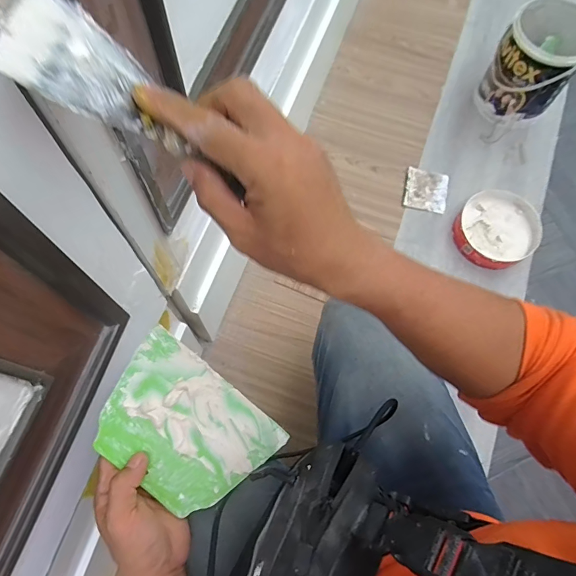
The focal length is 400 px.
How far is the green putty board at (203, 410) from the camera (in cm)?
39.1
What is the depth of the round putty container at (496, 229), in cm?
90.4
